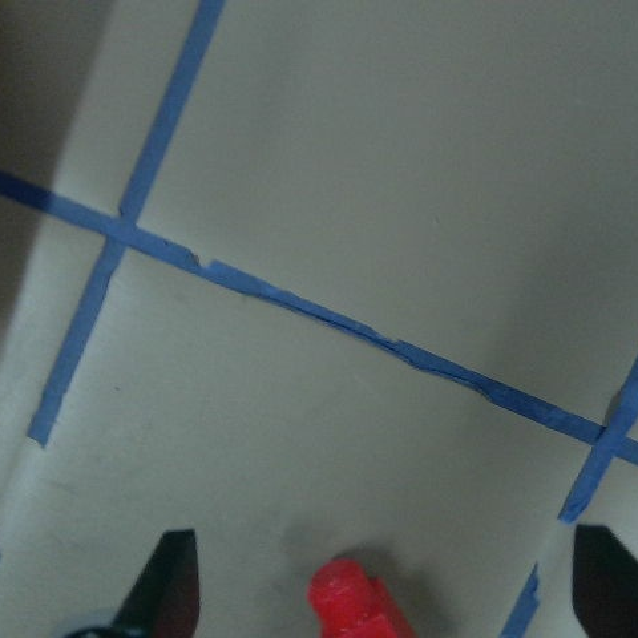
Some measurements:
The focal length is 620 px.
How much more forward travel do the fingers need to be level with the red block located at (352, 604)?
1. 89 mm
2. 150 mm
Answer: 1. 89 mm
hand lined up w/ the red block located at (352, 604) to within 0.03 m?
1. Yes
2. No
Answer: 2. No
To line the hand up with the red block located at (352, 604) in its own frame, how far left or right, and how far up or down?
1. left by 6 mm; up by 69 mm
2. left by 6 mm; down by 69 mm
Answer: 2. left by 6 mm; down by 69 mm
